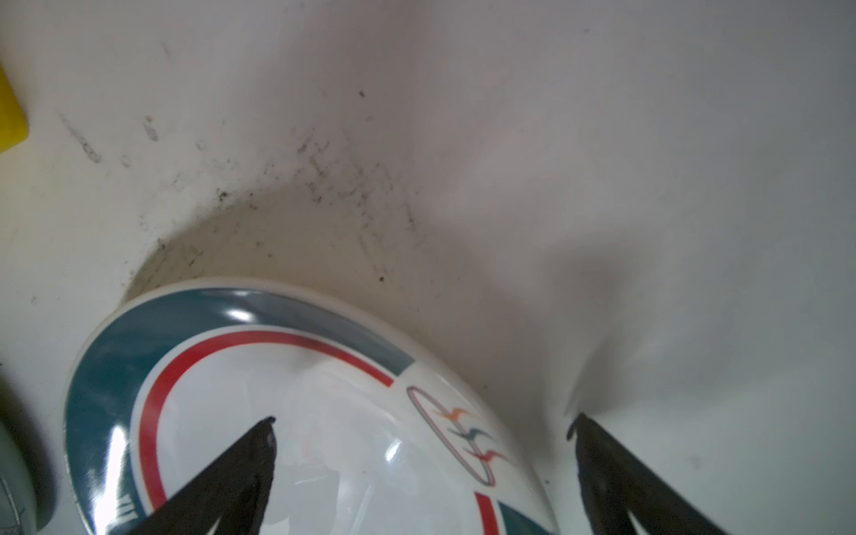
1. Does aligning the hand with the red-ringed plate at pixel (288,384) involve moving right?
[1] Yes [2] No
2
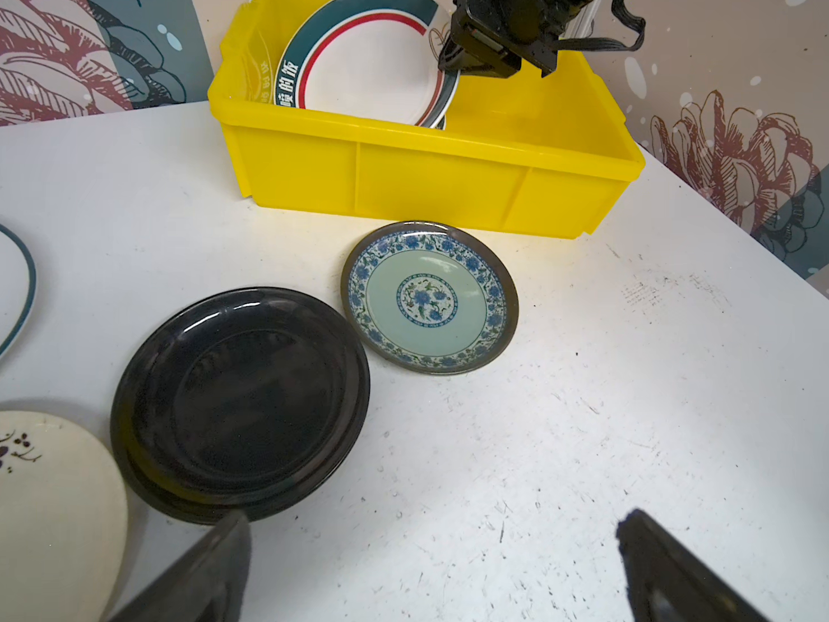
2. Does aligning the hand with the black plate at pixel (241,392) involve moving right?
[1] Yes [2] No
2
